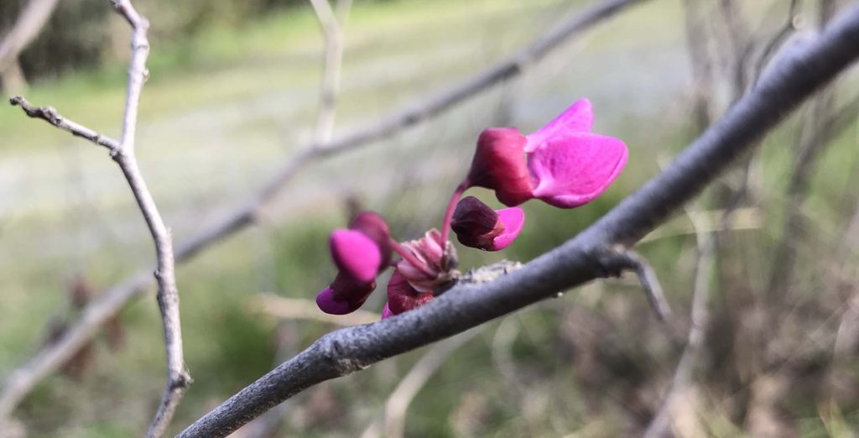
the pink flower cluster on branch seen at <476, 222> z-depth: 94 mm.
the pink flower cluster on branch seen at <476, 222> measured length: 26 mm.
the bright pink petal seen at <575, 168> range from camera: 92 mm.
